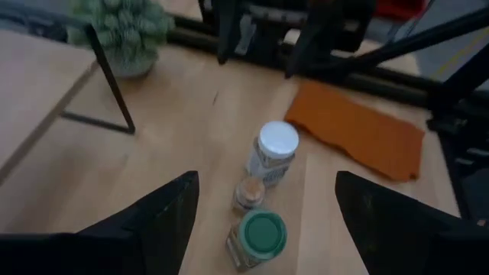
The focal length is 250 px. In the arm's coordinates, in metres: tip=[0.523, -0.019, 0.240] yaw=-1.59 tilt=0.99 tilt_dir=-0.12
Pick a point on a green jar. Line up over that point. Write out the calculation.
Green jar: at (257, 237)
Going straight down, the gripper lands at: (225, 268)
Offset right in the image ≈ 0.018 m
Offset up in the image ≈ 0.010 m
Image right, in the arm's axes = (cos(yaw), sin(yaw)) = (cos(-1.59), sin(-1.59)) = (-0.019, -1.000)
Image up, in the arm's axes = (-sin(yaw), cos(yaw)) = (1.000, -0.019)
Move = offset right × image right + offset up × image up = 0.018 × (-0.019, -1.000) + 0.010 × (1.000, -0.019) = (0.010, -0.018) m
Target = tip + move = (0.523, -0.019) + (0.010, -0.018) = (0.533, -0.037) m
Length of the move = √(0.010² + (-0.018)²) = 0.021 m
Lined up before moving (within 0.02 m)? 0.021 ≥ 0.02, so no
